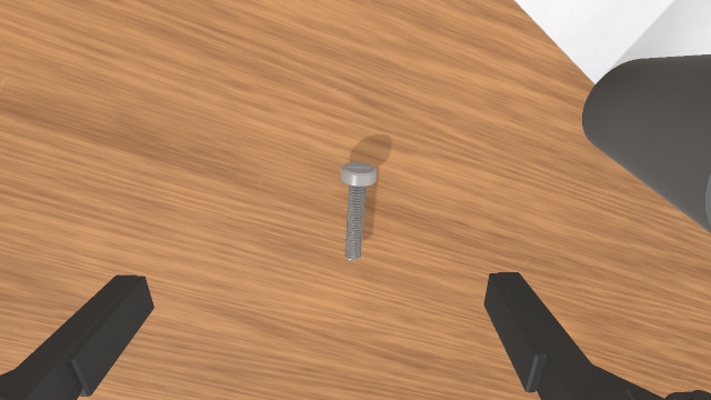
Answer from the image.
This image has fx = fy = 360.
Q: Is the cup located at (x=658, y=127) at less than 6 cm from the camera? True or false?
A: false
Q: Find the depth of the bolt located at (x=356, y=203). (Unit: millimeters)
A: 199 mm
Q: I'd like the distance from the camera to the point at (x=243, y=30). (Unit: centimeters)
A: 17.4 cm
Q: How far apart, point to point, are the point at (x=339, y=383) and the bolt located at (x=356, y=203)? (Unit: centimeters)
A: 16.2 cm
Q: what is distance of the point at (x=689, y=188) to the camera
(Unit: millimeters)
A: 124 mm
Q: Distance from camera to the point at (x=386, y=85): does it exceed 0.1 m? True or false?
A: true
